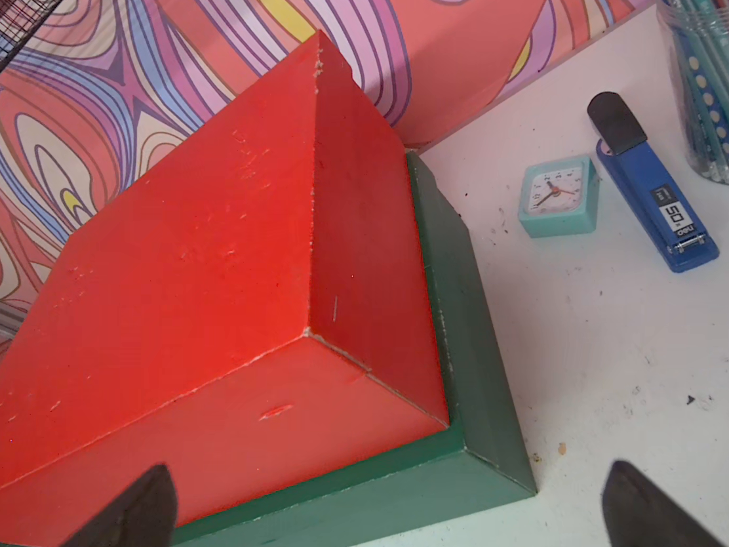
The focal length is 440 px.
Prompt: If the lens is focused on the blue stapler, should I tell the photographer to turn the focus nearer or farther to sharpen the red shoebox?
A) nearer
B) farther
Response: A) nearer

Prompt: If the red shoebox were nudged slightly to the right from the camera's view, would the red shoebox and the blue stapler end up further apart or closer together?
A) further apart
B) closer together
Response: B) closer together

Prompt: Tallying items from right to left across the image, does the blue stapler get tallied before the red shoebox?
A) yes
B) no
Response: A) yes

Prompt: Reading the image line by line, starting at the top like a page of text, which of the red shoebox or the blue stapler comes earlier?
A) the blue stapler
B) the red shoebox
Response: A) the blue stapler

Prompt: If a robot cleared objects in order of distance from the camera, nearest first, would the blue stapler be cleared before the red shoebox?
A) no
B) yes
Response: A) no

